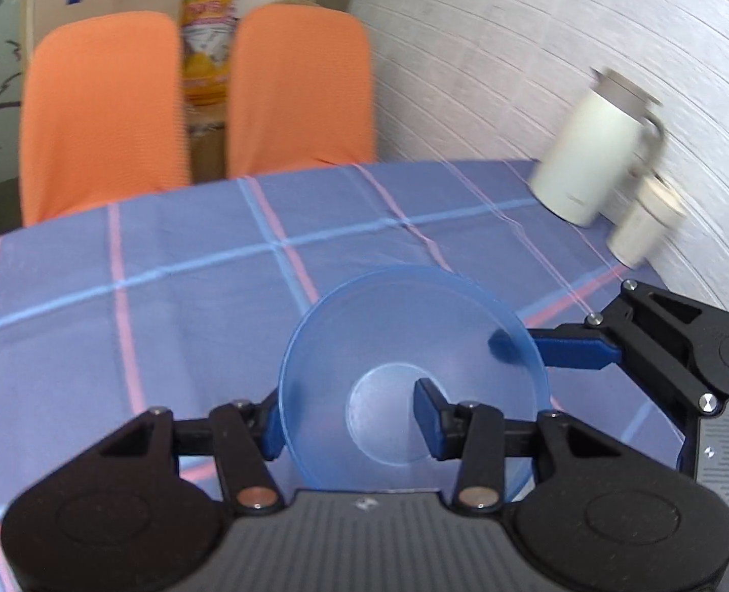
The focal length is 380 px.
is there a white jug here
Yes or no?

yes

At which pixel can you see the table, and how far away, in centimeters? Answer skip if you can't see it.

column 156, row 323, 25.1 cm

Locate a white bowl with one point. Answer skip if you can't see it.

skip

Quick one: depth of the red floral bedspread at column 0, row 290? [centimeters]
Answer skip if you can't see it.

skip

